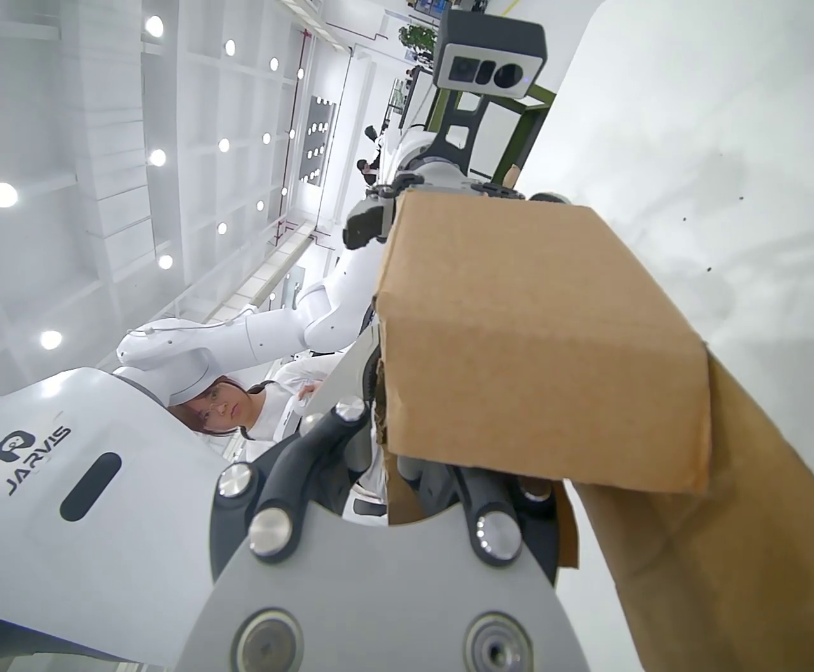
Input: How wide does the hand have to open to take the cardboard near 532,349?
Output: 6.7 cm
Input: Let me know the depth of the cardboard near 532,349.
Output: 6.2 cm
